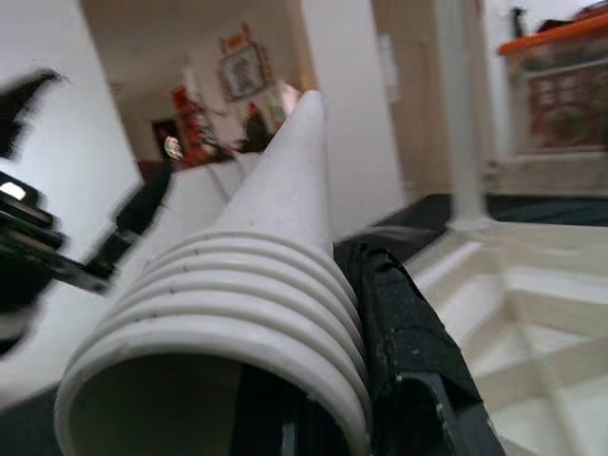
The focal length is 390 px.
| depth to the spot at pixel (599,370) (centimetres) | 27.1 |
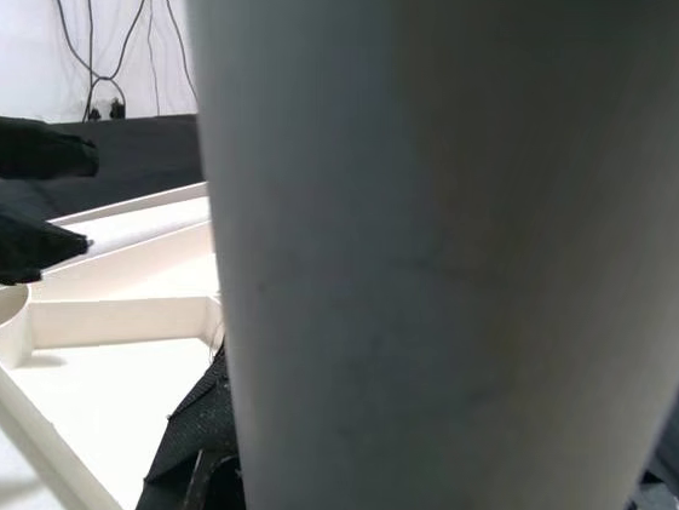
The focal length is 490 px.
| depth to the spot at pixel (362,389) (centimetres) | 5.1 |
